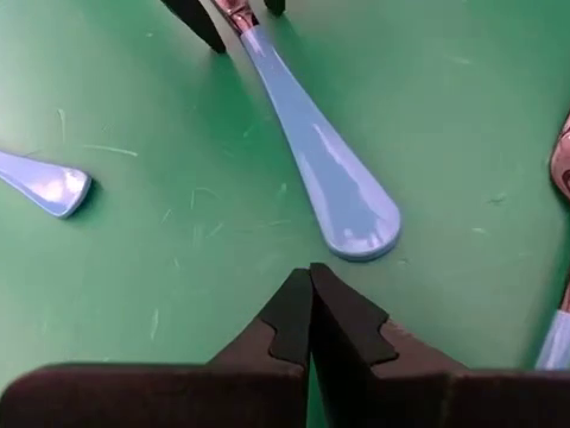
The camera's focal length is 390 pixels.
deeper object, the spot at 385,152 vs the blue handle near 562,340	the spot at 385,152
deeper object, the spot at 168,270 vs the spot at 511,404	the spot at 168,270
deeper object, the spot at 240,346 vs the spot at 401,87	the spot at 401,87
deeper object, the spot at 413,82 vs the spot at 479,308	the spot at 413,82
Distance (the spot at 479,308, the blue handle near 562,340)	18 mm
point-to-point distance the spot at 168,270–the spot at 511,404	107 mm
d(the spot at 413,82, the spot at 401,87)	4 mm
